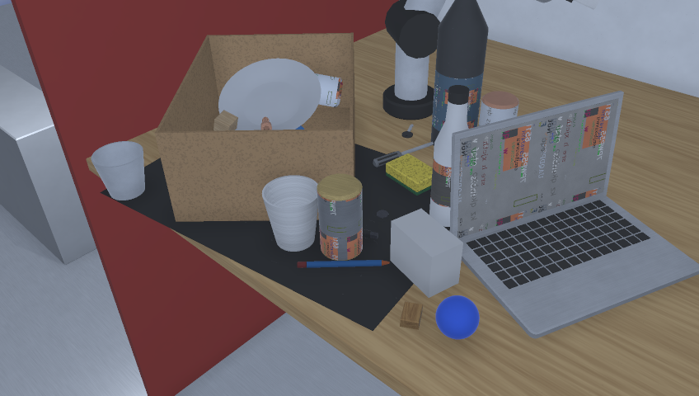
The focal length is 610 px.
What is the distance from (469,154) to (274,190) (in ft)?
1.000

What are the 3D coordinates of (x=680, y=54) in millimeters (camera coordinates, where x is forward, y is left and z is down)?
(1333, -723, -314)

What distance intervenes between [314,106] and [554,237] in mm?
449

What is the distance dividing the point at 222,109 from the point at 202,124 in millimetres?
128

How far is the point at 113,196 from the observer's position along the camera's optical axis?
107.5cm

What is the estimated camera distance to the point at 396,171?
108.7cm

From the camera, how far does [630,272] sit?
0.883 m

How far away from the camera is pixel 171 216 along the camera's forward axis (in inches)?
40.71

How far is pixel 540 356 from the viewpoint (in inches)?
30.66

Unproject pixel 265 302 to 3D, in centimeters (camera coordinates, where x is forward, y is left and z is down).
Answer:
(191.1, 26.5, 32.7)

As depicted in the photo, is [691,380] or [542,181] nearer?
[691,380]

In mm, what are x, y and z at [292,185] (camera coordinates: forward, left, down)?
(964, 91, -20)

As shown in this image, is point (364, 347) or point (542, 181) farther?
point (542, 181)

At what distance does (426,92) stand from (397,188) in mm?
310

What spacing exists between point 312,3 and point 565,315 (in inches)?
41.99

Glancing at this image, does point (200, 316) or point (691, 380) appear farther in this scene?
point (200, 316)

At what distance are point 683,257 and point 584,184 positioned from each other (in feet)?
0.603

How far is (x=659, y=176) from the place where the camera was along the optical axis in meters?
1.102

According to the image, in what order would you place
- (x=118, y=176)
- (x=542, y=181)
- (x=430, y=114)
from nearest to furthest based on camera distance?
(x=542, y=181) < (x=118, y=176) < (x=430, y=114)

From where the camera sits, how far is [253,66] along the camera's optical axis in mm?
1120

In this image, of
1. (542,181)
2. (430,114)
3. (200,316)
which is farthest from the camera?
(200,316)

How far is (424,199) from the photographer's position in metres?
1.059

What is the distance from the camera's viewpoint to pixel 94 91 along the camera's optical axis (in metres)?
1.218
